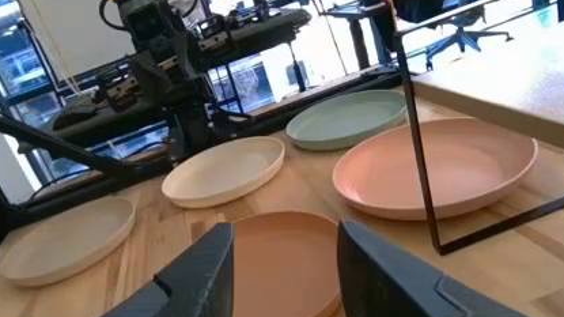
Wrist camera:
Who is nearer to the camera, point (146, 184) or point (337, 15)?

Point (146, 184)

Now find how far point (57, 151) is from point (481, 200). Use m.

0.616 meters

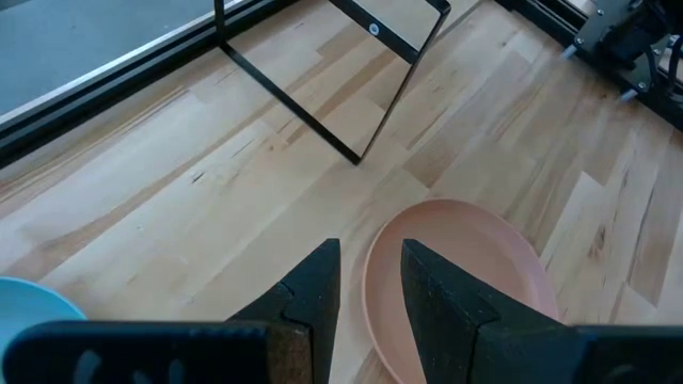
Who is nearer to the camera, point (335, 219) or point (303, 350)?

Point (303, 350)

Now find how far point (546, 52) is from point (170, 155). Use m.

0.540 meters

